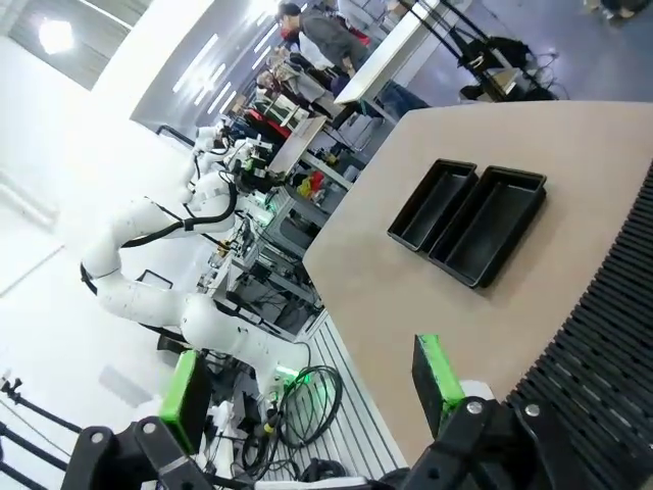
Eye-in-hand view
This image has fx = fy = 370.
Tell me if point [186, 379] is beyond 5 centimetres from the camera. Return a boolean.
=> true
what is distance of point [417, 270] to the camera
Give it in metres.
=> about 0.639 metres
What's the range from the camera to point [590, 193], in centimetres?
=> about 39.3 centimetres
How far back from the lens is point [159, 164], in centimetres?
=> about 381.3 centimetres
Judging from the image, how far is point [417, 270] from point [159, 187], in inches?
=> about 154.9 inches
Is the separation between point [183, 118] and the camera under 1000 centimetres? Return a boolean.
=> true
